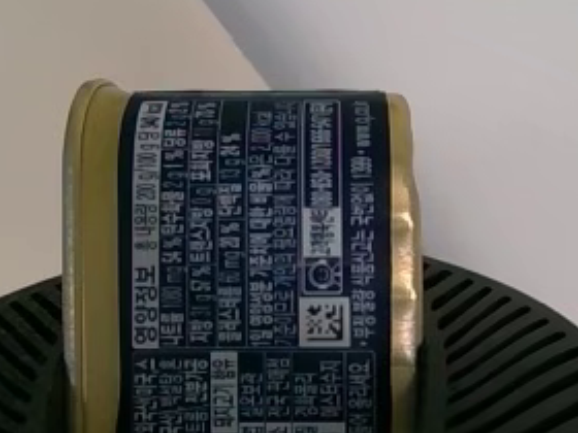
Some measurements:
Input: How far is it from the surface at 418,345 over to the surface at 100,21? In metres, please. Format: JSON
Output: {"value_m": 0.512}
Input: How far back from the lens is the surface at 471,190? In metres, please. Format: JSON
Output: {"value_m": 0.744}
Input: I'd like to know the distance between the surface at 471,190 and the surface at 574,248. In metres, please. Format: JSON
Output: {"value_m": 0.111}
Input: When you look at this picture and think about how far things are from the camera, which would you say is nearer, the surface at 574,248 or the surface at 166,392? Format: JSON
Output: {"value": "surface at 166,392"}
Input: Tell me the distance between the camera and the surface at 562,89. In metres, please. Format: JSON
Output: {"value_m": 0.619}
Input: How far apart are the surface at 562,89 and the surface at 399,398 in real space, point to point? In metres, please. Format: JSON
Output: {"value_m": 0.566}
